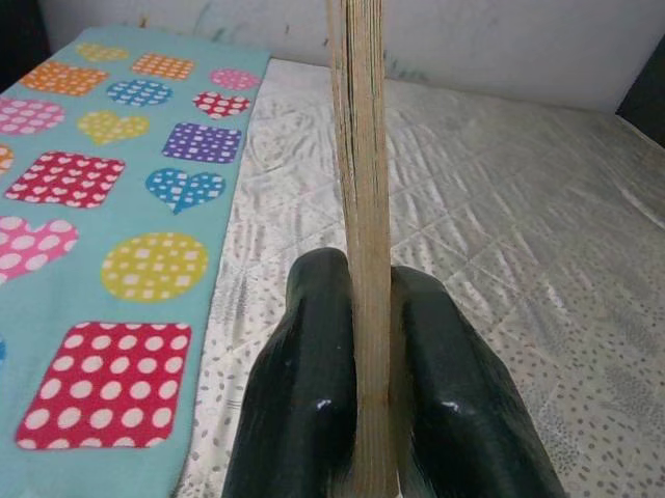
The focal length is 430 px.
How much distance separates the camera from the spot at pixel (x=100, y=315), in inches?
About 19.6 inches
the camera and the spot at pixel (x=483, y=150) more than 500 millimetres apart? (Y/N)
Y
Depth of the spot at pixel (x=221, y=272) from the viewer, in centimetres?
About 58.3 centimetres
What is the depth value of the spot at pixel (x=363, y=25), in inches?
About 3.1 inches
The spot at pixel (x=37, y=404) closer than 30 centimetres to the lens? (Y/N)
N
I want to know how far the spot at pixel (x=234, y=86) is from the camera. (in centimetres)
About 104.8 centimetres
